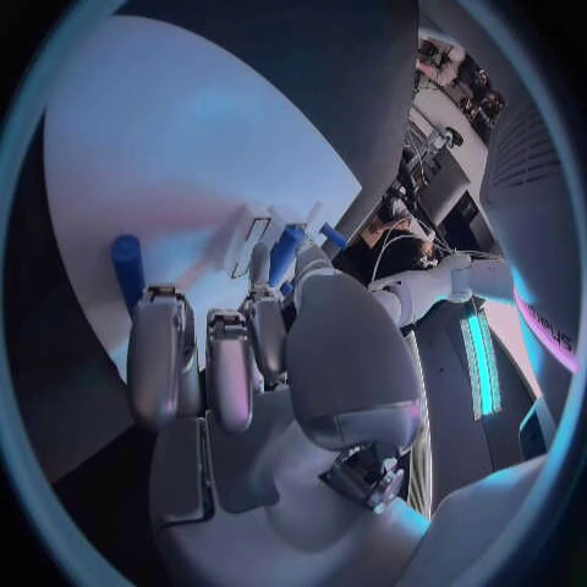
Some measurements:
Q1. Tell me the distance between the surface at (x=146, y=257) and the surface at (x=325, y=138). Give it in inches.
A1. 6.1 inches

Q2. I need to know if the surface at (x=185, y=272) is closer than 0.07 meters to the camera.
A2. Nope

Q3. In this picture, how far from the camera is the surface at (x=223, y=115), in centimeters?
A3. 5.7 centimeters

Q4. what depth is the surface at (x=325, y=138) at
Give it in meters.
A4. 0.120 meters

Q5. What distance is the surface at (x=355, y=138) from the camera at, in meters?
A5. 0.150 meters

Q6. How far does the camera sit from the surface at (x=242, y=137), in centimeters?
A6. 7.3 centimeters

